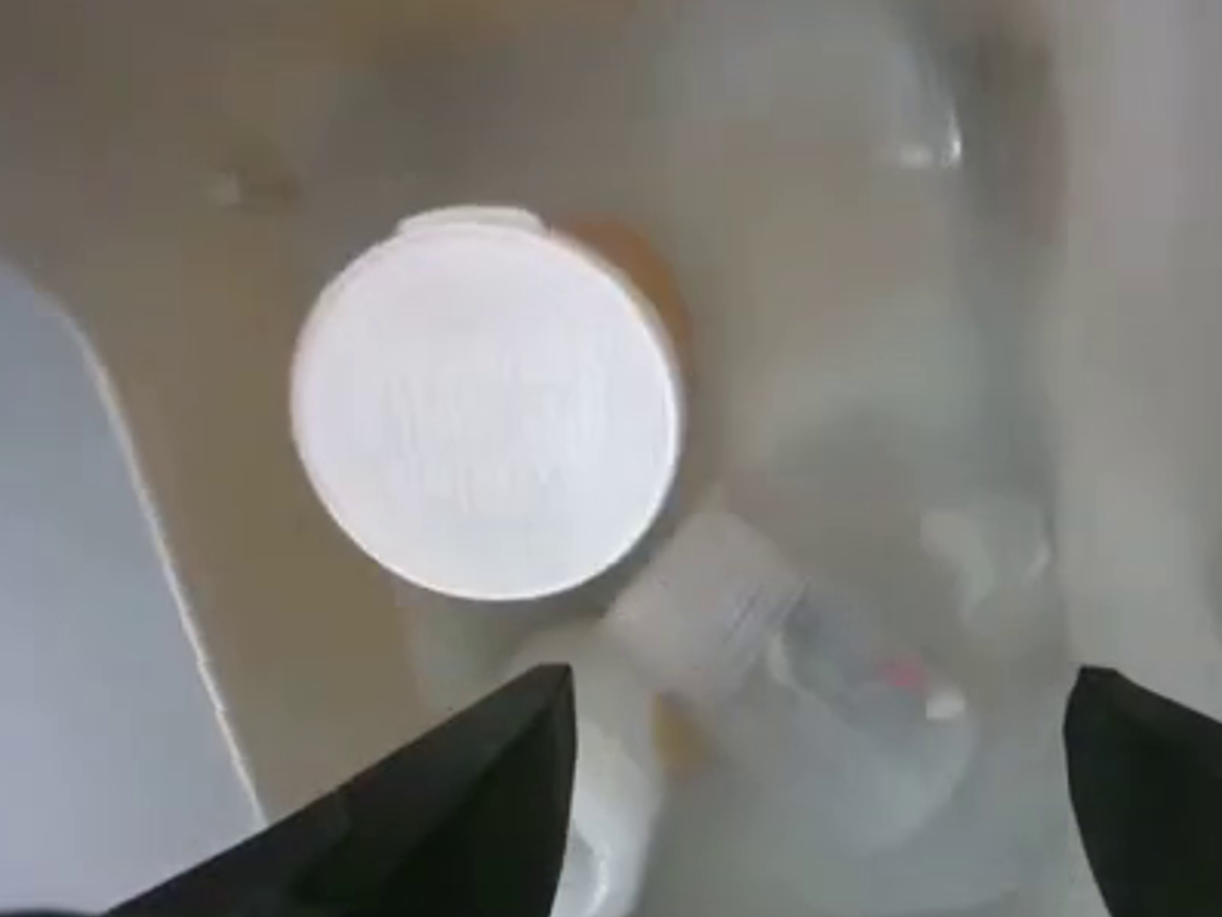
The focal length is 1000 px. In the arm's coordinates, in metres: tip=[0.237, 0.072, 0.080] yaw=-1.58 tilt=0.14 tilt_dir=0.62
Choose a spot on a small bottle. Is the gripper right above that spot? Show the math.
Small bottle: pixel (771, 638)
Spot straight below the gripper: (824, 532)
Offset right in the picture: about -0.010 m
Offset up in the picture: about -0.022 m
Picture right, in the arm's axes = (cos(yaw), sin(yaw)) = (cos(-1.58), sin(-1.58)) = (-0.009, -1.000)
Picture up, in the arm's axes = (-sin(yaw), cos(yaw)) = (1.000, -0.009)
Move = offset right * picture right + offset up * picture up = -0.010 * (-0.009, -1.000) + (-0.022) * (1.000, -0.009) = (-0.022, 0.010) m
Goal = tip + move = (0.237, 0.072) + (-0.022, 0.010) = (0.215, 0.082) m
Distance to move = sqrt((-0.022)^2 + 0.010^2) = 0.024 m
Lined up (within 0.02 m)? 0.024 >= 0.02, so no
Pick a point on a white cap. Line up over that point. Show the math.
White cap: pixel (487, 404)
Spot straight below the gripper: (824, 532)
Offset right in the picture: about -0.041 m
Offset up in the picture: about 0.031 m
Picture right, in the arm's axes = (cos(yaw), sin(yaw)) = (cos(-1.58), sin(-1.58)) = (-0.009, -1.000)
Picture up, in the arm's axes = (-sin(yaw), cos(yaw)) = (1.000, -0.009)
Move = offset right * picture right + offset up * picture up = -0.041 * (-0.009, -1.000) + 0.031 * (1.000, -0.009) = (0.031, 0.041) m
Goal = tip + move = (0.237, 0.072) + (0.031, 0.041) = (0.268, 0.113) m
Distance to move = sqrt(0.031^2 + 0.041^2) = 0.051 m
Lined up already (within 0.02 m)? 0.051 >= 0.02, so no
